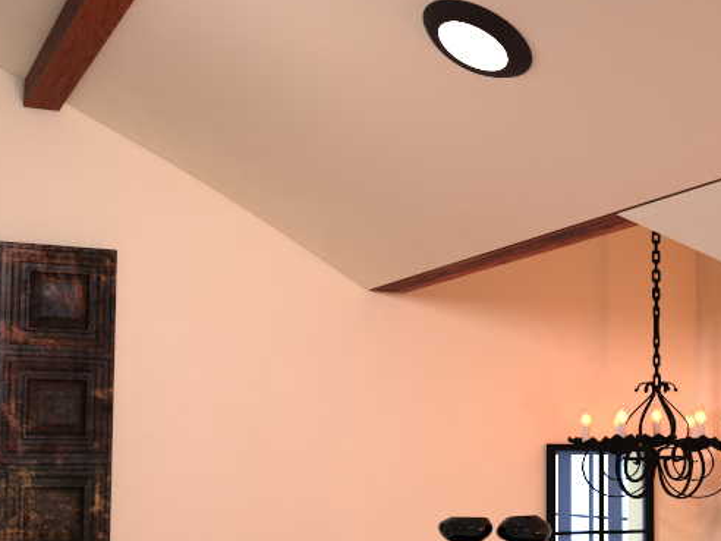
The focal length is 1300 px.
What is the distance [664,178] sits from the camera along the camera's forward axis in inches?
108

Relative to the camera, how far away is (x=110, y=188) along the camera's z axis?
4107 millimetres

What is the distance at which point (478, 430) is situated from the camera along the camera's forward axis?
444 cm

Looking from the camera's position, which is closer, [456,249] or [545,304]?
[456,249]

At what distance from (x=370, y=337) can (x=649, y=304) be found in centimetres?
114

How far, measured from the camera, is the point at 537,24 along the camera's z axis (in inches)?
98.2

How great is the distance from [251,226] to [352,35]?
145 cm

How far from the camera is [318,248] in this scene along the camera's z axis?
13.9ft

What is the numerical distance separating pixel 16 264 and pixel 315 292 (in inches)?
37.2

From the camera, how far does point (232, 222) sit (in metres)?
4.23

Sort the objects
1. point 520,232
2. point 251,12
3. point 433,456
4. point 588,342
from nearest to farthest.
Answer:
point 251,12 → point 520,232 → point 433,456 → point 588,342

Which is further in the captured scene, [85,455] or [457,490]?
[457,490]

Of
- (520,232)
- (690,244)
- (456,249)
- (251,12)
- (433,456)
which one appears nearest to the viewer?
(690,244)

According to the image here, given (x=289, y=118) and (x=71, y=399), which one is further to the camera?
(x=71, y=399)

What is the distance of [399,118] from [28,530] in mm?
1672

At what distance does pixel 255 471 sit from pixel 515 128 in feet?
5.59

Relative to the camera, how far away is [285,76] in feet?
10.6

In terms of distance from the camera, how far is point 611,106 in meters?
2.61

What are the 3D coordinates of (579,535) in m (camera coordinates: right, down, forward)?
(0.78, 0.94, 4.53)

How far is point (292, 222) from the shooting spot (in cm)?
415

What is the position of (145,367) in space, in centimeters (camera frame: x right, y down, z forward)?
(-66, 30, 405)

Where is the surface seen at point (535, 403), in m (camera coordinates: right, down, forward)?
(0.62, 0.47, 4.54)

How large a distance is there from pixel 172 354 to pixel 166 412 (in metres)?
0.18
